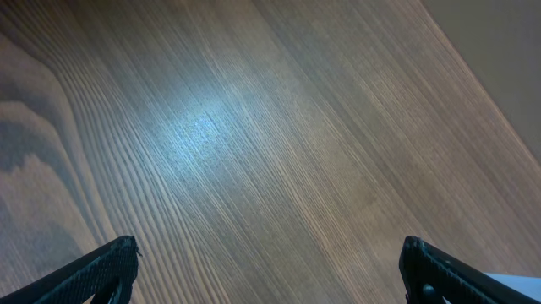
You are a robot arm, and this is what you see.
Give me the range from the camera to the spot at (x=244, y=164).
Answer:
About 34.5 centimeters.
Checking: how far is the spot at (x=362, y=164) from my camera right now?
Answer:
About 37.5 centimeters.
Determine whether the spot at (x=15, y=84) is positioned at a distance of less than 20 centimeters from the camera. Answer yes or no.
Answer:
No.
Range to the spot at (x=168, y=282)?
Answer:
About 29.8 centimeters.
Report the depth value at the spot at (x=406, y=114).
Answer:
About 40.9 centimeters.
